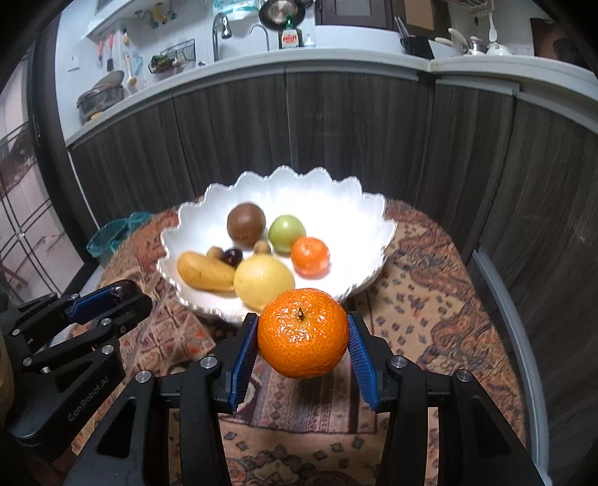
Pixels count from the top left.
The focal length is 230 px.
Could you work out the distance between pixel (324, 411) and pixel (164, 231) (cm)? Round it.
27
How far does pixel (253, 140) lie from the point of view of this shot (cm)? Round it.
67
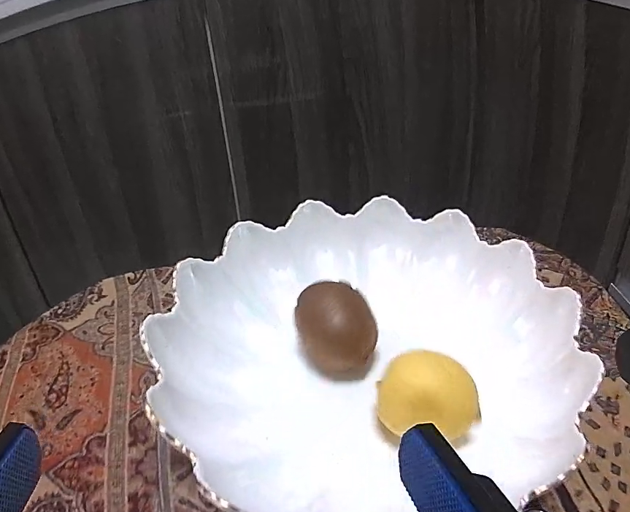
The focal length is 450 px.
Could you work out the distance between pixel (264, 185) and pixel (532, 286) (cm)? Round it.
52
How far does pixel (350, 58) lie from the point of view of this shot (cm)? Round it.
66
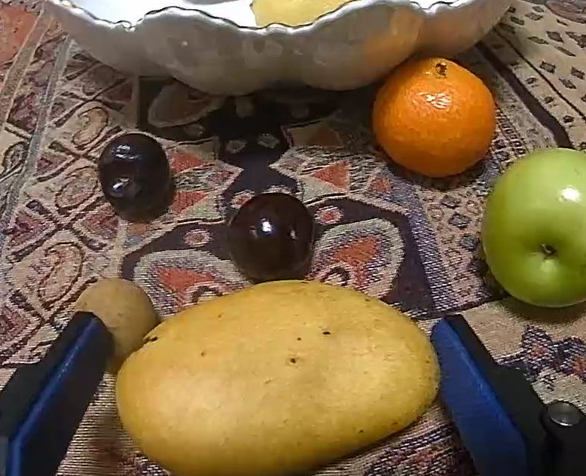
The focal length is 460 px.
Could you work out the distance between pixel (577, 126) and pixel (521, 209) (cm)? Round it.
10
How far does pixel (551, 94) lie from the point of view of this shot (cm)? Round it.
19
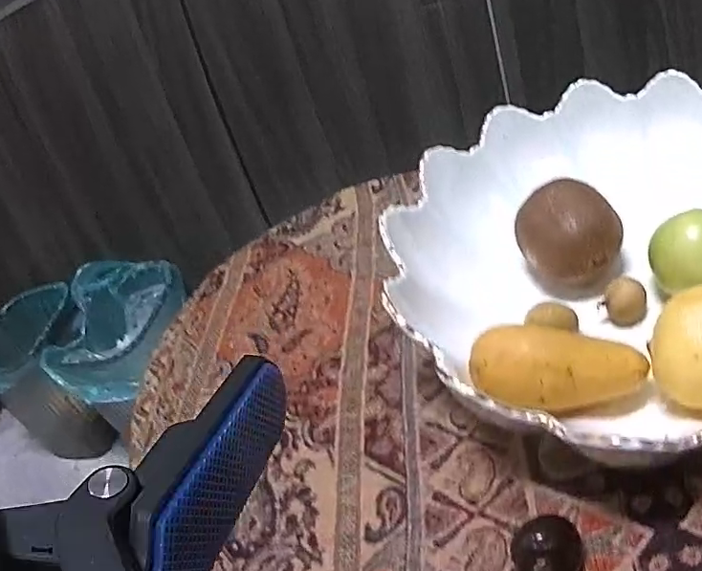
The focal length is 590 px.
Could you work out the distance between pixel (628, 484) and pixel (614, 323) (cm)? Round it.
9
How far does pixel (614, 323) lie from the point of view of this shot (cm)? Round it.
28
